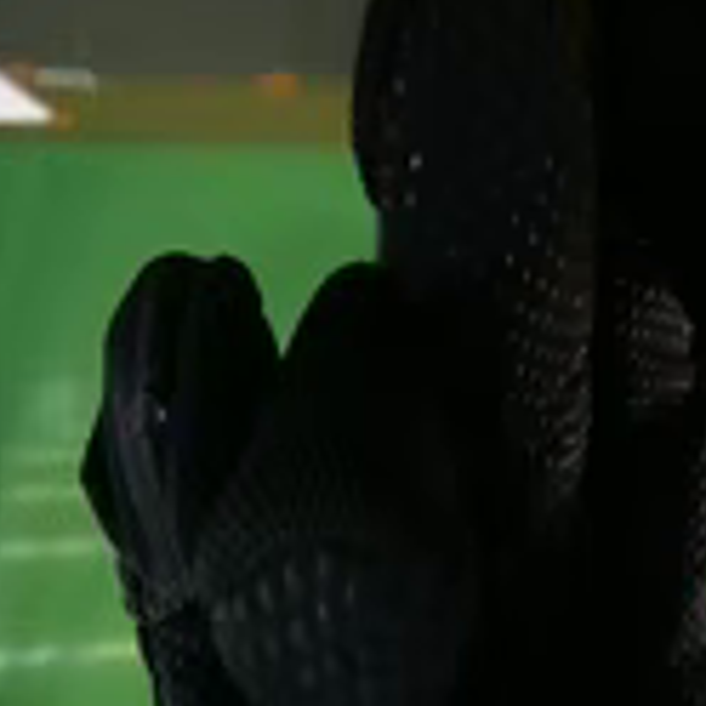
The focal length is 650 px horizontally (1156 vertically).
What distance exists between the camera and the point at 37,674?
1336 millimetres

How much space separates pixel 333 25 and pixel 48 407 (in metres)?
1.222

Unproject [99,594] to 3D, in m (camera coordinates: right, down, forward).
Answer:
(-0.480, 0.264, 1.343)

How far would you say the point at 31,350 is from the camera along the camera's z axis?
133.1 centimetres

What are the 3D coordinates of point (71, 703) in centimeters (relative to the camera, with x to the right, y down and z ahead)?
(-53.0, 37.8, 134.1)

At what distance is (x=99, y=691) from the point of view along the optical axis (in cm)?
134.5

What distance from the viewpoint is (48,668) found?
133.7cm

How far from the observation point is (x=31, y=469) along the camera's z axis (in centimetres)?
133.3

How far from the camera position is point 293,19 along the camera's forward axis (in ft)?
0.841

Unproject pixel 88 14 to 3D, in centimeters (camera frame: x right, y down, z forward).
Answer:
(-9.7, -7.2, 25.9)

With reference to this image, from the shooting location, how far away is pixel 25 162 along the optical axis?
4.355 ft

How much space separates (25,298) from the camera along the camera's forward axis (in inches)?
52.37

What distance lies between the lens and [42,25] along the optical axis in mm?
268

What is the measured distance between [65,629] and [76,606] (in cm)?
3.1
